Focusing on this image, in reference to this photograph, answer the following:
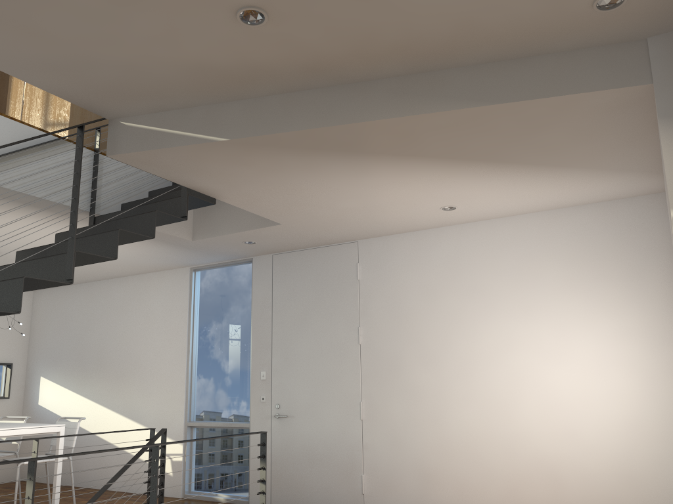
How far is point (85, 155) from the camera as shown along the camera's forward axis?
13.2ft

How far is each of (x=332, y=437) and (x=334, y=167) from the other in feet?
7.91

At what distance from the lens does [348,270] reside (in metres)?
4.89

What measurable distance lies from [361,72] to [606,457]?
283 centimetres

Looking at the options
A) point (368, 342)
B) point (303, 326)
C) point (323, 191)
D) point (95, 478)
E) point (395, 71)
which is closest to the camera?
point (395, 71)

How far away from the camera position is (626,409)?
3685 millimetres

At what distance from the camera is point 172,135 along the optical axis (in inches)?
117

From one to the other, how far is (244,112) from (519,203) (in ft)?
6.72

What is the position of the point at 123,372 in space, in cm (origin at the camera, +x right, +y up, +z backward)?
(-222, -110, -608)

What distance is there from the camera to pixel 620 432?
12.1 feet

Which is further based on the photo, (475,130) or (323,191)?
(323,191)

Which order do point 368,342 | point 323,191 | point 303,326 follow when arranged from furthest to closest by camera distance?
point 303,326 > point 368,342 > point 323,191

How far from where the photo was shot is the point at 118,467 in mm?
5885

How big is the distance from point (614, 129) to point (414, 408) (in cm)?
246

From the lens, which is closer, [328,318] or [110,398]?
[328,318]

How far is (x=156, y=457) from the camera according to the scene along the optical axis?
306 cm

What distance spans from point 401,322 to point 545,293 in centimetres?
111

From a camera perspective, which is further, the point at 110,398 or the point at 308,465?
the point at 110,398

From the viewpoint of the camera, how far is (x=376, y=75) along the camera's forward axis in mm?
2703

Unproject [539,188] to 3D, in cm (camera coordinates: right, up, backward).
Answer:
(127, 50, -366)

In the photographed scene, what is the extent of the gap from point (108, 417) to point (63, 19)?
15.6 feet

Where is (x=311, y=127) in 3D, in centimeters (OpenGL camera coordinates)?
(-12, 67, -278)

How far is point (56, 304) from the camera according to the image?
685 centimetres
